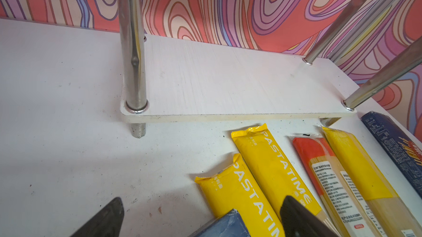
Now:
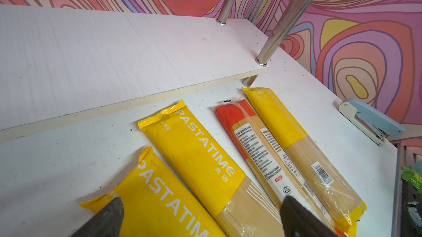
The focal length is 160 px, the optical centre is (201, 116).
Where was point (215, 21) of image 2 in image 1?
[301, 60]
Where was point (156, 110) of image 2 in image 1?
[242, 126]
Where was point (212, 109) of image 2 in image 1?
[290, 138]
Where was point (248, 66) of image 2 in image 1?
[333, 107]
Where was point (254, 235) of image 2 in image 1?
out of view
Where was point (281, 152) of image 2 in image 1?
[362, 201]
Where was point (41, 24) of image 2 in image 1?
[185, 52]
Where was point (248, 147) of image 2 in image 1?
[326, 184]
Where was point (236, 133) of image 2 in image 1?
[313, 167]
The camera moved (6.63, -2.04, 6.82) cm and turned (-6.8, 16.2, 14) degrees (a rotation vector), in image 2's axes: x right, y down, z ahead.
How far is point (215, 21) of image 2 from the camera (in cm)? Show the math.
In image 1: (301, 60)
Lens distortion: small, but non-square pixels can throw off triangulation
Depth ~ 42.6 cm
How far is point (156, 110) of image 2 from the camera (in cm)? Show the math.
In image 1: (242, 126)
Lens distortion: small
With the camera's turn undone = (242, 126) rotated by (6.8, -16.2, -14) degrees = (195, 103)
Parallax in x = 195 - 156 = 39 px
Pixels from centre = 195 - 201 = -6 px
Depth = (focal length * move right - pixels from centre * move ahead) / parallax = (160 * 6.63 - (-6) * 6.82) / 39 = (1060.8 - (-40.92)) / 39 = 1101.72 / 39 = 28.2 cm
